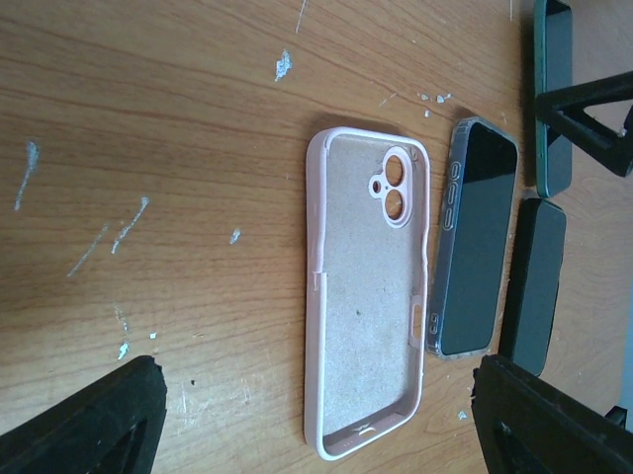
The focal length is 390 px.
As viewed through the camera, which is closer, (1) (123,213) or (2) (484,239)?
(1) (123,213)

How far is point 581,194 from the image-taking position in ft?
1.345

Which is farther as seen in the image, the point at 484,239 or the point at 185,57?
the point at 484,239

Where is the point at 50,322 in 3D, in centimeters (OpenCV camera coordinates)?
(-7.6, 2.4, 11.1)

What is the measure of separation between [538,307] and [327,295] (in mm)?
235

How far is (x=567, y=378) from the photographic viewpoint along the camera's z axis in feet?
1.418

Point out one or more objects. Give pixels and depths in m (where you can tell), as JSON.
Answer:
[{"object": "pink phone case", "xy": [366, 306], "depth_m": 0.198}, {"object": "dark phone", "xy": [534, 281], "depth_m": 0.314}, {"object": "clear-cased phone", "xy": [475, 237]}]

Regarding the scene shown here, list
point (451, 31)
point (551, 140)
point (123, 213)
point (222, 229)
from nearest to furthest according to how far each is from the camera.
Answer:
point (123, 213) → point (222, 229) → point (451, 31) → point (551, 140)

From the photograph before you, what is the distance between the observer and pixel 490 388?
8.6 cm

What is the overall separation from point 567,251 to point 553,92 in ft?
0.643

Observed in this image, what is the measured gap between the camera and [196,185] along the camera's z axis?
136 millimetres

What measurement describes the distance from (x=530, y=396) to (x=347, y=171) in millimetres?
128

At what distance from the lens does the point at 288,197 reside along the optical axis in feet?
0.531

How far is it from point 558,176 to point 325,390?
0.266m

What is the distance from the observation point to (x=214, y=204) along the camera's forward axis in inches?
5.54

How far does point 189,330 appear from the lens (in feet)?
0.454

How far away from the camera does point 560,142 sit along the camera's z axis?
1.018ft

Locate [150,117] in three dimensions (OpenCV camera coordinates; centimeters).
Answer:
(-5.2, -3.9, 12.4)
